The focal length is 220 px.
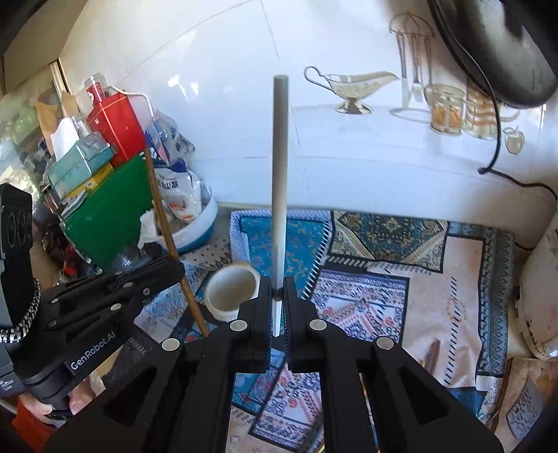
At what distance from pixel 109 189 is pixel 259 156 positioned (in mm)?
375

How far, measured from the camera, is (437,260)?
0.330 meters

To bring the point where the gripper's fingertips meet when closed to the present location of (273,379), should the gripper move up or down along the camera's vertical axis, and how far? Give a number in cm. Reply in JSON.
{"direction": "down", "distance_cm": 19.5}

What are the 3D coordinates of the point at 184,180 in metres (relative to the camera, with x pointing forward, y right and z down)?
(0.396, -0.176, -0.100)

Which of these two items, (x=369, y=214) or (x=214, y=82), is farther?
(x=369, y=214)

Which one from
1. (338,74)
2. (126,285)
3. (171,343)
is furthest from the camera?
(338,74)

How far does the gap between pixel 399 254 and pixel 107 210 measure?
0.663 m

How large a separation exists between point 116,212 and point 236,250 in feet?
1.081

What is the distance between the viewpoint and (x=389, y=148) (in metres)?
0.282

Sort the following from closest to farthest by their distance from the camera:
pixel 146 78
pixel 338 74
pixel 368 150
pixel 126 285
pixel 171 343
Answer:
pixel 171 343
pixel 126 285
pixel 338 74
pixel 368 150
pixel 146 78

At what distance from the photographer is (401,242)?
14.73 inches

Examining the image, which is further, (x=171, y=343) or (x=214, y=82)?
(x=214, y=82)

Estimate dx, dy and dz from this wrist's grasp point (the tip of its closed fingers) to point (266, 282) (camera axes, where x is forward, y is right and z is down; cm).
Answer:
(-1.8, -0.5, -0.9)

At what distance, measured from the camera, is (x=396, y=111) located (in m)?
0.234

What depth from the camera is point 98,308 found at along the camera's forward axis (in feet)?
0.286

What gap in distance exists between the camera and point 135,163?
457mm

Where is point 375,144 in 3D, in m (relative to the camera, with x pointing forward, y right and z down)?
(0.288, 0.160, -0.134)

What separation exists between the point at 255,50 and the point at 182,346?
14.32 inches

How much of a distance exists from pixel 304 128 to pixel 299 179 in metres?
0.109

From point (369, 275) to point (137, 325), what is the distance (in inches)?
20.09

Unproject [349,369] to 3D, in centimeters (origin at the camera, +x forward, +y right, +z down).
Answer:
(5.4, 2.4, 4.3)

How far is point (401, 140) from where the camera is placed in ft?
0.860

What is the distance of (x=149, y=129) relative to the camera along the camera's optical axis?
328mm

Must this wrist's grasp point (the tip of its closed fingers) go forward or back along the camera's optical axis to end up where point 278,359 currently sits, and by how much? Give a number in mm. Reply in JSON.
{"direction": "forward", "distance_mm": 168}

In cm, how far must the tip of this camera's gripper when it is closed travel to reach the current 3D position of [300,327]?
5.1

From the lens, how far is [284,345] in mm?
313

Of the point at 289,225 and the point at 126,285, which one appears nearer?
the point at 126,285
